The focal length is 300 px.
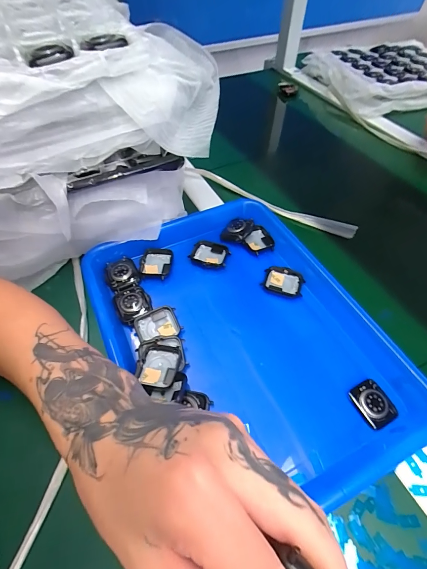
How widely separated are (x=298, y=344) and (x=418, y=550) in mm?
178

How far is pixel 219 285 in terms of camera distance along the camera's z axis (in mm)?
365

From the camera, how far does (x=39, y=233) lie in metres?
0.30

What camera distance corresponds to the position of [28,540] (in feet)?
0.75

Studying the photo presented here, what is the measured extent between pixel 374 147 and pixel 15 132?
0.61 meters

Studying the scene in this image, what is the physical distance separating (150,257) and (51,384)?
22.7cm

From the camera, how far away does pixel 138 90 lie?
0.28m

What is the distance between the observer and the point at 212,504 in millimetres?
105

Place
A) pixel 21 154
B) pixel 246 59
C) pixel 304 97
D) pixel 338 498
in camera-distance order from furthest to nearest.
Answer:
pixel 246 59, pixel 304 97, pixel 21 154, pixel 338 498

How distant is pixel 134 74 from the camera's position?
0.27 metres

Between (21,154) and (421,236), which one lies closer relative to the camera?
(21,154)

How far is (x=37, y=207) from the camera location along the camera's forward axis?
0.963 ft

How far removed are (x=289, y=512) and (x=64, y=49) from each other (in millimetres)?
373

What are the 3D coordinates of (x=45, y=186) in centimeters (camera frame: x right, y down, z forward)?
(-16.0, -9.3, 28.6)

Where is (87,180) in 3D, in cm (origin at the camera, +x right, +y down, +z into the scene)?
(-12.6, -10.5, 30.3)

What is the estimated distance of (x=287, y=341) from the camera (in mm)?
328

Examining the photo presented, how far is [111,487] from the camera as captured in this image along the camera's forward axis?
12.7 cm

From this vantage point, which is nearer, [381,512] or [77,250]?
[381,512]

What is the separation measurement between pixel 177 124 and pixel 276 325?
0.762 feet

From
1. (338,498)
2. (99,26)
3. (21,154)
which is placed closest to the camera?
(338,498)

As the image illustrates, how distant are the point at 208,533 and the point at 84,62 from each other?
1.087 ft

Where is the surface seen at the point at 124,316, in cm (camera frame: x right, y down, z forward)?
(-9.7, 3.5, 32.9)

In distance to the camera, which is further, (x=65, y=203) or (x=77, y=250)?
(x=77, y=250)
